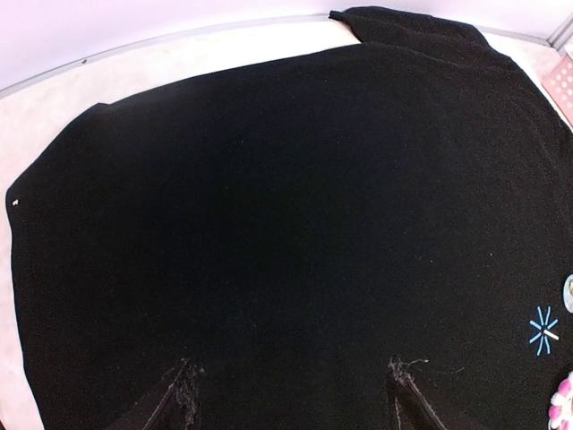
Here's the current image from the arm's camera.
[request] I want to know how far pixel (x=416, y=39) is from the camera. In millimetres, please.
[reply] 336
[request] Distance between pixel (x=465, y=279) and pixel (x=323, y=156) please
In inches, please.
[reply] 6.4
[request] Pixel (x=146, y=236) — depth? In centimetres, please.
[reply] 22.5
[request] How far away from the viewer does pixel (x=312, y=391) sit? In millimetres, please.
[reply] 201
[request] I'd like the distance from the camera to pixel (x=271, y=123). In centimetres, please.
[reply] 26.9
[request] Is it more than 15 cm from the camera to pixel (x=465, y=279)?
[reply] yes
